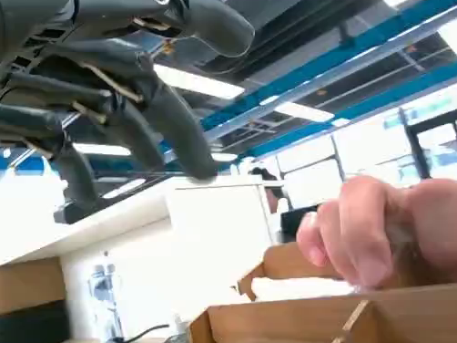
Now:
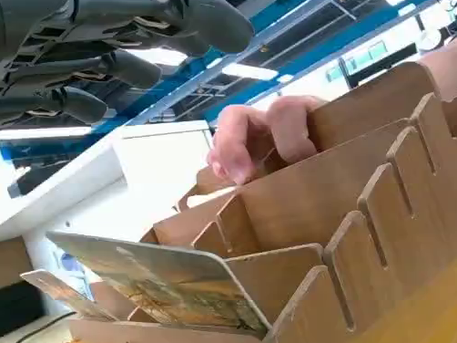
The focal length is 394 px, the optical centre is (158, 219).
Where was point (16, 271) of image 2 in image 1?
[49, 290]
